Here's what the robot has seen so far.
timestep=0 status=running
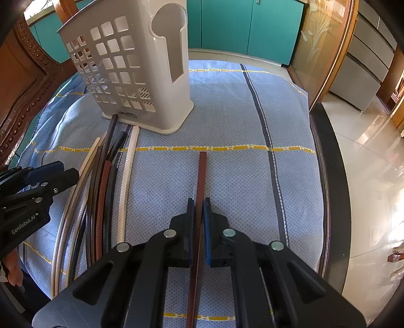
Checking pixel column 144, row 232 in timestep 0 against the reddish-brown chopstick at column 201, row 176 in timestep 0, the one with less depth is pixel column 144, row 232 in timestep 0.
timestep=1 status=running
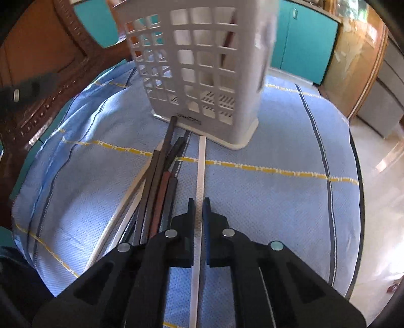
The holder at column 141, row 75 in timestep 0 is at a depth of 10.6 cm.
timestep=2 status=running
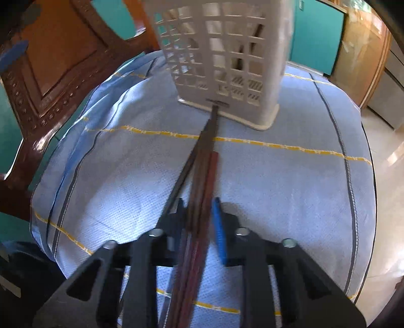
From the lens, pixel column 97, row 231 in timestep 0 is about 11.0 cm away.
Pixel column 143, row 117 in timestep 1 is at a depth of 20.7 cm.
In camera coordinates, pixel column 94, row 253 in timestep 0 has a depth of 10.0 cm.
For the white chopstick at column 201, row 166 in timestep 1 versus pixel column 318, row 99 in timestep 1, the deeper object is pixel column 318, row 99 in timestep 1.
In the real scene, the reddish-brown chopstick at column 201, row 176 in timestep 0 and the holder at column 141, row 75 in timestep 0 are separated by 10.2 cm, point to point.
